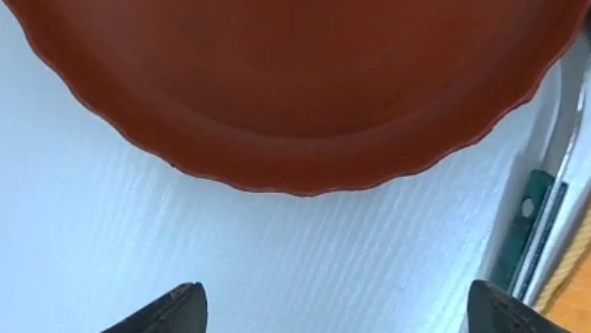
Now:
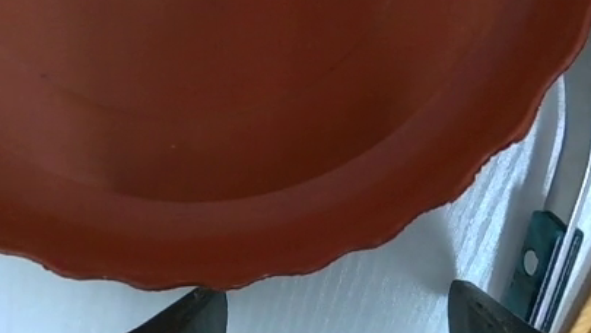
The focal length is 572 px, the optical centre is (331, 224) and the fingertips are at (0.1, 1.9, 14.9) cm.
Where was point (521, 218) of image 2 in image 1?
[522, 174]
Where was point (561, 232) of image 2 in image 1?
[550, 183]
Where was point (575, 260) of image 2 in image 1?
[560, 209]
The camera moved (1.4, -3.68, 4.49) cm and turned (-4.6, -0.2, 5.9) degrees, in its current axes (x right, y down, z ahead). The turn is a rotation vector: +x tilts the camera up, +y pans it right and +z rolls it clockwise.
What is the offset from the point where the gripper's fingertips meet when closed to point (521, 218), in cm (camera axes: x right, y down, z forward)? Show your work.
Match in image 1: (522, 174)
Lens distortion: small
Without the rotation = (522, 174) rotated by (4.6, 0.2, -5.9) degrees = (518, 107)
Parallax in y = 107 - 218 = -111 px
Pixels from centre = 107 - 224 = -117 px
Depth = (focal length * move down - pixels from centre * move ahead) / parallax = (572 * (-3.68) - (-117) * 4.49) / (-111) = (-2104.96 - (-525.33)) / (-111) = -1579.63 / (-111) = 14.2 cm
Right of the camera = (x - centre x) * depth / focal length = (521 - 331) * 14.2 / 572 = 4.7 cm
Down from the camera = (y - centre y) * depth / focal length = (218 - 224) * 14.2 / 572 = -0.1 cm
From the fingertips = (right, down, depth) - fingertips = (4.7, -0.1, 14.2) - (0.1, 1.9, 14.9) = (4.6, -2.0, -0.7) cm
Between the fingers? maybe
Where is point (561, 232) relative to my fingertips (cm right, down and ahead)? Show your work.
Match in image 1: (550, 183)
Lens distortion: small
Without the rotation = (550, 183) rotated by (4.6, 0.2, -5.9) degrees = (547, 114)
Parallax in y = 114 - 232 = -118 px
Pixels from centre = 114 - 224 = -110 px
Depth = (focal length * move down - pixels from centre * move ahead) / parallax = (572 * (-3.68) - (-110) * 4.49) / (-118) = (-2104.96 - (-493.9)) / (-118) = -1611.06 / (-118) = 13.7 cm
Right of the camera = (x - centre x) * depth / focal length = (561 - 331) * 13.7 / 572 = 5.5 cm
Down from the camera = (y - centre y) * depth / focal length = (232 - 224) * 13.7 / 572 = 0.2 cm
From the fingertips = (right, down, depth) - fingertips = (5.5, 0.2, 13.7) - (0.1, 1.9, 14.9) = (5.4, -1.7, -1.2) cm
Between the fingers? no
